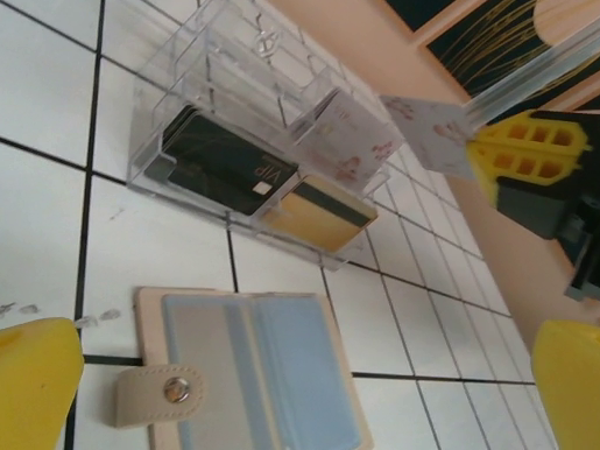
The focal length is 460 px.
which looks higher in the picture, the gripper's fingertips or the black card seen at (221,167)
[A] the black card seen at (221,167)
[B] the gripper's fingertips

A

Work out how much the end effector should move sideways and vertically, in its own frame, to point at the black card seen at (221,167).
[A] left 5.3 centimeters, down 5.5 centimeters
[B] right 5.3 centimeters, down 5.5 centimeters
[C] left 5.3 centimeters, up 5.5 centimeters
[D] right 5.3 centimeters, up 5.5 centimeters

A

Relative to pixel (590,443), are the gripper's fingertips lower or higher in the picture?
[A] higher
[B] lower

A

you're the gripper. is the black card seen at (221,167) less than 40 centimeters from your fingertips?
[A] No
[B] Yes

B

